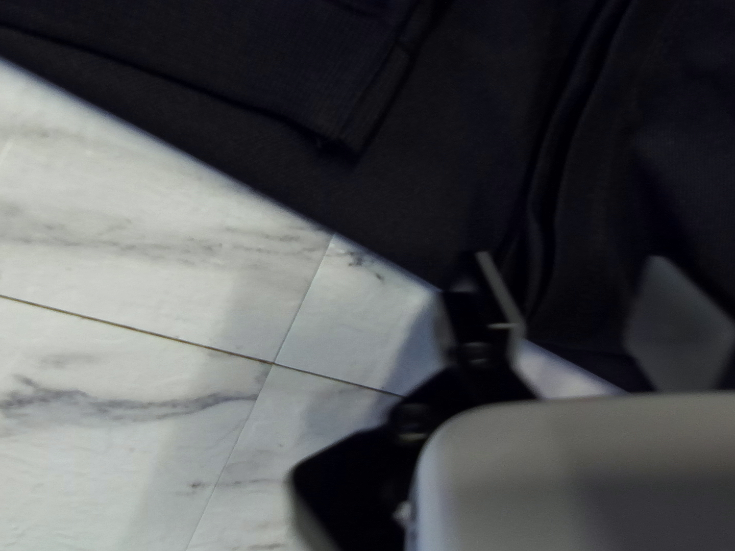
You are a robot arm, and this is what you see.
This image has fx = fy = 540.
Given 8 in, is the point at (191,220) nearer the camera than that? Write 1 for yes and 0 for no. 1
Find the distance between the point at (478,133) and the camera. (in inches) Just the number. 6.2
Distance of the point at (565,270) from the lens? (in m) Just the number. 0.178
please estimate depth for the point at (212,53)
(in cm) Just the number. 12.4
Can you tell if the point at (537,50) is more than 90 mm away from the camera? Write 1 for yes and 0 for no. 1
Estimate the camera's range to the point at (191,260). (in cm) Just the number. 14.6
